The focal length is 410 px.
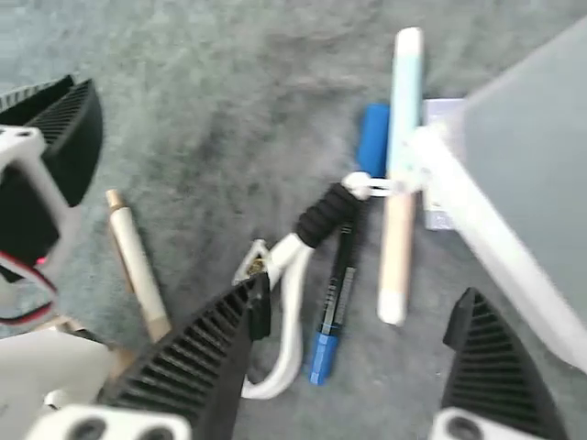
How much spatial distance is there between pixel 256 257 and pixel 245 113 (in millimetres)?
78

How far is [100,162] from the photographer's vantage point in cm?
24.7

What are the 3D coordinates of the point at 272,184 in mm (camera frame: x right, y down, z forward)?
(-15, -19, 219)

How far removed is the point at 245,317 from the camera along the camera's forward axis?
0.12m

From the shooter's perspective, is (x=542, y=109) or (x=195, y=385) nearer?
(x=195, y=385)

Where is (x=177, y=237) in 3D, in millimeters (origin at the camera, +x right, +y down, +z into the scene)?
(-69, 10, 232)

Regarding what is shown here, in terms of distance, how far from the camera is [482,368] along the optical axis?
94 millimetres

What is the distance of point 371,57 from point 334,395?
0.562 feet

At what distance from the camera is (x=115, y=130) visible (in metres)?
0.25

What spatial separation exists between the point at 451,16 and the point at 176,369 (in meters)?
0.20

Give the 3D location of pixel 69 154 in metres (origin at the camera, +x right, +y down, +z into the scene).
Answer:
(-0.086, -0.024, 0.154)

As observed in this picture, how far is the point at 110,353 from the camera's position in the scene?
0.23 meters

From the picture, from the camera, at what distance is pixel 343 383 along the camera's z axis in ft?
0.68

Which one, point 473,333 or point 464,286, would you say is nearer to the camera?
point 473,333

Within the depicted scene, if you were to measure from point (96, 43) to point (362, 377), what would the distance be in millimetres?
246

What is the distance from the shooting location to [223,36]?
23.0 centimetres

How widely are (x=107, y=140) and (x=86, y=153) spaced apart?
9.1 centimetres

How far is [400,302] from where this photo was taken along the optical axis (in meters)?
0.19

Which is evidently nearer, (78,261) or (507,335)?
(507,335)

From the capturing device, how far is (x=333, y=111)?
21.3 cm

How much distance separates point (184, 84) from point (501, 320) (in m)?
0.20
